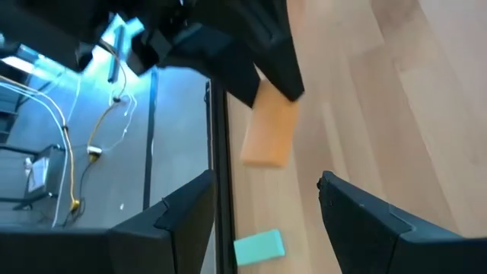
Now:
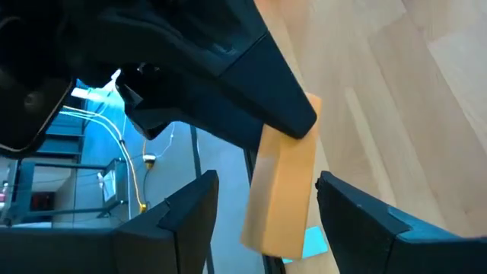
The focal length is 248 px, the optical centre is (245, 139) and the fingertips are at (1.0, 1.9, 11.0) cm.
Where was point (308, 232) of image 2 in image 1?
[267, 235]
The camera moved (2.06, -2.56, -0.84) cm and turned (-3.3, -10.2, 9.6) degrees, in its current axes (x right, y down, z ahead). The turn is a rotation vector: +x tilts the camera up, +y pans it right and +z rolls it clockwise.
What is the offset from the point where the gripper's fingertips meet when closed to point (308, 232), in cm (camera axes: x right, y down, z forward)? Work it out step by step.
Match in image 1: (267, 235)
Lens distortion: small
Without the rotation = (267, 235) rotated by (3.3, 10.2, -9.6) degrees = (327, 213)
Parallax in x = 327 - 308 = 19 px
Pixels from centre = 327 - 245 = 82 px
Depth = (focal length * move right - pixels from centre * move ahead) / parallax = (248 * 2.06 - 82 * (-0.84)) / 19 = (510.88 - (-68.88)) / 19 = 579.76 / 19 = 30.5 cm
Right of the camera = (x - centre x) * depth / focal length = (308 - 245) * 30.5 / 248 = 7.7 cm
Down from the camera = (y - centre y) * depth / focal length = (232 - 139) * 30.5 / 248 = 11.4 cm
Offset = (right, down, depth) - fingertips = (7.7, 11.4, 30.5) - (1.0, 1.9, 11.0) = (6.7, 9.5, 19.5) cm
Between the fingers? no
